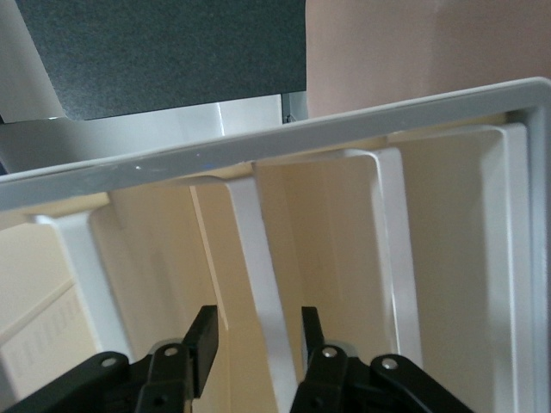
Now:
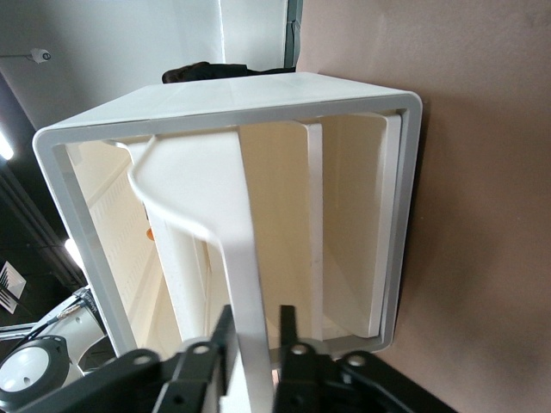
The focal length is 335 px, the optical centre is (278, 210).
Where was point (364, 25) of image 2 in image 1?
[399, 49]
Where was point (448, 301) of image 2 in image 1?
out of view
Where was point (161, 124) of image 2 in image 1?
[114, 172]
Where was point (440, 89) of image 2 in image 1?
out of view
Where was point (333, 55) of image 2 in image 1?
[355, 104]
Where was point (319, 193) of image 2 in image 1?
[407, 269]
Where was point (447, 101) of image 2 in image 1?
out of view
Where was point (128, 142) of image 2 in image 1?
[58, 214]
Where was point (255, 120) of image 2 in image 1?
[287, 149]
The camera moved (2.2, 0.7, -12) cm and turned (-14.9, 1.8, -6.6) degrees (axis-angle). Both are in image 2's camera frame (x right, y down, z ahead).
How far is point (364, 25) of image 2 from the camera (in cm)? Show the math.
Same point in image 1: (399, 49)
Lens distortion: small
With the camera's turn undone = (399, 49) rotated by (14.9, -1.8, 6.6) degrees = (433, -55)
Shift in y = -55 − 25 = -80 px
Pixels from centre = -55 − 210 = -265 px
Depth = (focal length × move down − pixels from centre × move ahead) / shift = (335 × 0.7 − (-265) × (-12)) / (-80) = (234.5 − 3180) / (-80) = -2945.5 / (-80) = 36.8 cm
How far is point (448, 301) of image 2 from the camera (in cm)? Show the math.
Same point in image 1: out of view, so can't triangulate
Depth by eye ≈ 26.7 cm
